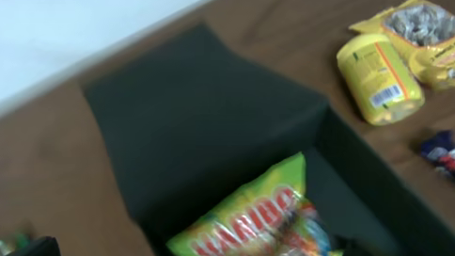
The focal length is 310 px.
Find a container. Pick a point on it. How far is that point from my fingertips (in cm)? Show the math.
Where the fingertips would meet: at (194, 254), depth ≈ 9.5 cm
Container: at (386, 90), depth ≈ 29.9 cm
Forward = object depth - fingertip depth = 29.9 - 9.5 = 20.4 cm
Right of the fingertips ≈ 18.8 cm
Down from the fingertips ≈ -8.8 cm
Distance = √(forward² + right² + down²) = √(20.4² + 18.8² + (-8.8)²) = 29.1 cm
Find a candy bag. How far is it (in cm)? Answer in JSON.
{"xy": [447, 53], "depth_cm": 32.5}
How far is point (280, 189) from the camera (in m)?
0.286
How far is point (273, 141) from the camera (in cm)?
26.7
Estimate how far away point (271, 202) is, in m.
0.284
